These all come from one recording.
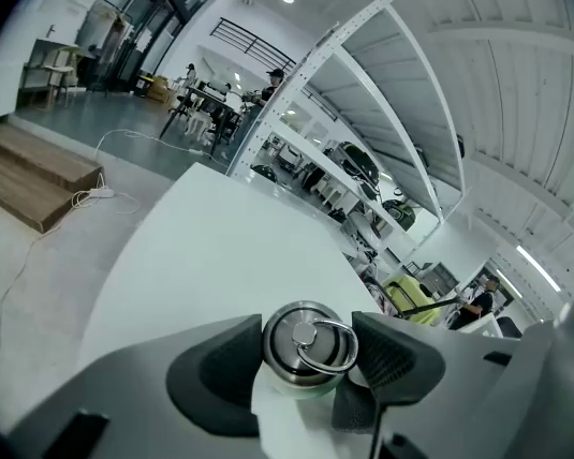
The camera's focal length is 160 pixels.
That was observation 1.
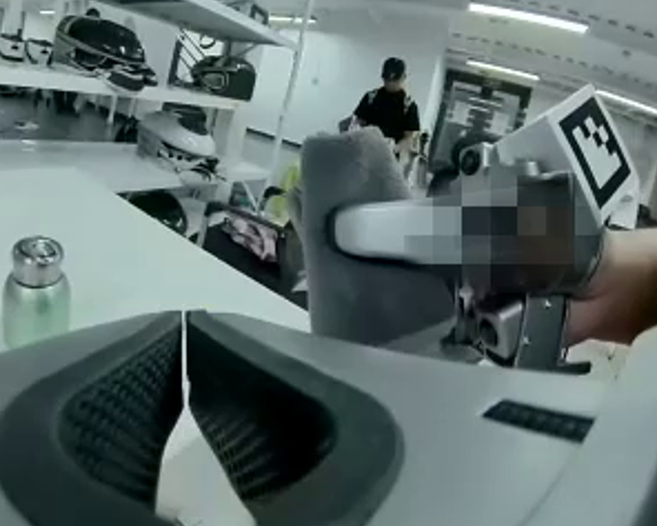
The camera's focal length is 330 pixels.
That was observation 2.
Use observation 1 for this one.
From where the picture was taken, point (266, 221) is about 48.1 centimeters away.
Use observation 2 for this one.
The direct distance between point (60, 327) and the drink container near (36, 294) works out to 5.4 centimeters.
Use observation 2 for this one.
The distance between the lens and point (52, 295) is 26.5 centimeters.
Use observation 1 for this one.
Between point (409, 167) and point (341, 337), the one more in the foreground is point (341, 337).
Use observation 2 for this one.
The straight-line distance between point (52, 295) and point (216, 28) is 180.4 centimeters.
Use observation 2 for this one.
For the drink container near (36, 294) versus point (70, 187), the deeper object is point (70, 187).
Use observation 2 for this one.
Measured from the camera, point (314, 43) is 492.7 centimeters away.
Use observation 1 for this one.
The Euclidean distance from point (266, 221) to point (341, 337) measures 41.3 centimeters.
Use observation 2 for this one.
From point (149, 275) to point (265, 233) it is 85.0 centimeters.
